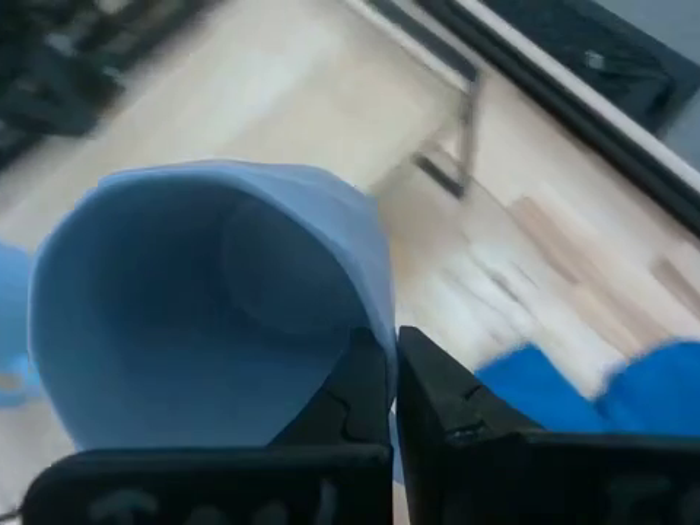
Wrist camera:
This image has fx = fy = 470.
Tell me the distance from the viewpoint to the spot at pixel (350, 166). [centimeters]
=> 31.1
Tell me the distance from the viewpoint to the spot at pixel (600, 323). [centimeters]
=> 39.8
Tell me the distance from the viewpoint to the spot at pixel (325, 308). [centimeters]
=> 16.6
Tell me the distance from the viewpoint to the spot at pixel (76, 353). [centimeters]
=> 12.0
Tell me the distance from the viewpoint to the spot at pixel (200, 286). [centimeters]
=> 16.4
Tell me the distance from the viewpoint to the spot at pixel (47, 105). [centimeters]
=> 36.1
